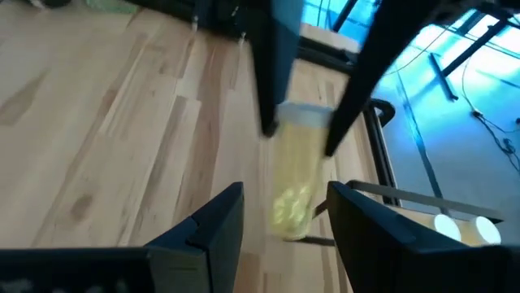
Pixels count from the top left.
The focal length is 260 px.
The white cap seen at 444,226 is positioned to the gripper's right.
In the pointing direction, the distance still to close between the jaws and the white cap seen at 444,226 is 0.088 m.
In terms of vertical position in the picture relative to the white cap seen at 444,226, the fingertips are further up.
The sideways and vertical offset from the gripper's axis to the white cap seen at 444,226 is 0.142 m to the right and 0.086 m down.
